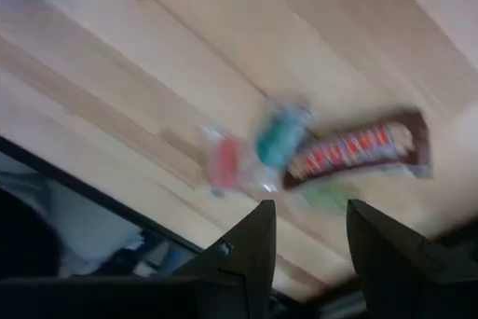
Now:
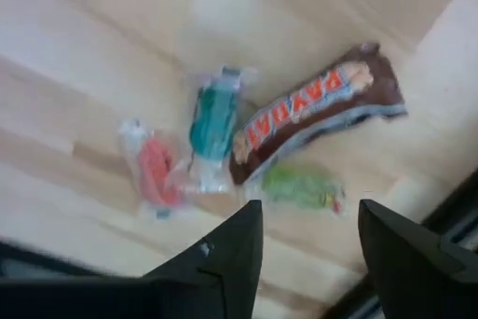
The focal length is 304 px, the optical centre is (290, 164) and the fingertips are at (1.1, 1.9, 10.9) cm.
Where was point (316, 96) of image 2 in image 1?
[366, 145]
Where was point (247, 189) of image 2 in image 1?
[291, 194]
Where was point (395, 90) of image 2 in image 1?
[427, 153]
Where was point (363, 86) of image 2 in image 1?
[404, 149]
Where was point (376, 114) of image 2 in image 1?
[409, 169]
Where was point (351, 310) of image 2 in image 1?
[345, 292]
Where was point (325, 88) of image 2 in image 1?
[374, 141]
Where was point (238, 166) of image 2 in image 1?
[292, 178]
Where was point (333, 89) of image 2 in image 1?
[380, 144]
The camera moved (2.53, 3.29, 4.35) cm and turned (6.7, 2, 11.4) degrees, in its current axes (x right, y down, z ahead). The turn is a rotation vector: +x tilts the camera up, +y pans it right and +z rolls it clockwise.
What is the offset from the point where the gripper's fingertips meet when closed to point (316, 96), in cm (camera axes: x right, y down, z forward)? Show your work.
Match in image 1: (366, 145)
Lens distortion: small
With the camera's turn undone = (366, 145) rotated by (-6.7, -2, -11.4) degrees = (353, 167)
Disparity in y = 167 − 96 = 71 px
Pixels from centre = 167 − 164 = 3 px
Depth = (focal length × move down − pixels from centre × move ahead) / disparity = (304 × 3.29 − 3 × 4.35) / 71 = (1000.16 − 13.05) / 71 = 987.11 / 71 = 13.9 cm
Right of the camera = (x − centre x) × depth / focal length = (316 − 290) × 13.9 / 304 = 1.2 cm
Down from the camera = (y − centre y) × depth / focal length = (96 − 164) × 13.9 / 304 = -3.1 cm
From the fingertips = (right, down, depth) − fingertips = (1.2, -3.1, 13.9) − (1.1, 1.9, 10.9) = (0.1, -5.0, 3.0) cm
Would closing now pinch that exact spot? no
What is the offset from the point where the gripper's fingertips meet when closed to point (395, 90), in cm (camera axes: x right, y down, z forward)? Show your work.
Match in image 1: (427, 153)
Lens distortion: small
With the camera's turn undone = (427, 153) rotated by (-6.7, -2, -11.4) degrees = (413, 163)
Disparity in y = 163 − 90 = 73 px
Pixels from centre = 163 − 164 = -1 px
Depth = (focal length × move down − pixels from centre × move ahead) / disparity = (304 × 3.29 − (-1) × 4.35) / 73 = (1000.16 − (-4.35)) / 73 = 1004.51 / 73 = 13.8 cm
Right of the camera = (x − centre x) × depth / focal length = (395 − 290) × 13.8 / 304 = 4.8 cm
Down from the camera = (y − centre y) × depth / focal length = (90 − 164) × 13.8 / 304 = -3.4 cm
From the fingertips = (right, down, depth) − fingertips = (4.8, -3.4, 13.8) − (1.1, 1.9, 10.9) = (3.7, -5.3, 2.9) cm
Would closing now pinch that exact spot? no
